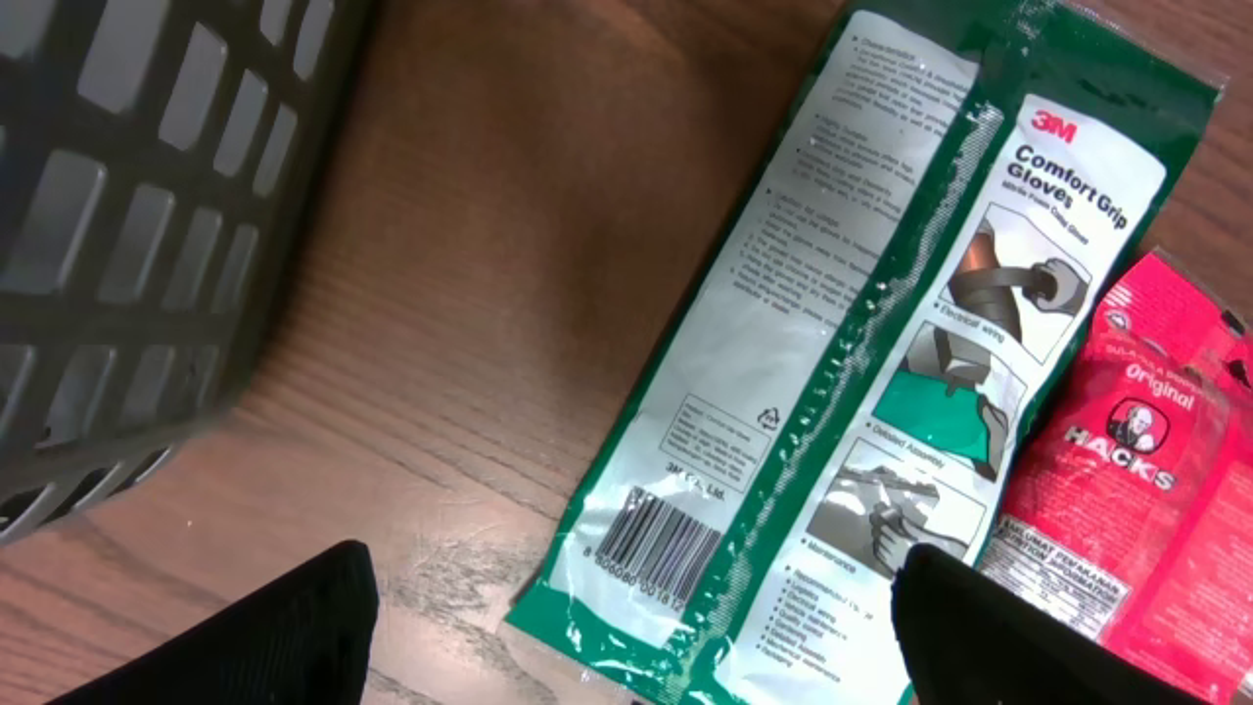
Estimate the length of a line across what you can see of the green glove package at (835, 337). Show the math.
True span ~ 12.7 cm
Edge pixels: (707, 267), (1021, 440)
Span in pixels = sqrt((1021 - 707)**2 + (440 - 267)**2) = 359 px
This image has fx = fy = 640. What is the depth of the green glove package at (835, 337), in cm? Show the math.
Depth = focal length * true span / span in pixels = 640 * 12.7 / 359 = 22.6 cm
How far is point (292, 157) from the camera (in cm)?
19.7
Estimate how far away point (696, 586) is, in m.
0.222
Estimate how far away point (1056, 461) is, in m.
0.220
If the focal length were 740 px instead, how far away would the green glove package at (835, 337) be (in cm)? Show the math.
Depth = focal length * true span / span in pixels = 740 * 12.7 / 359 = 26.2 cm
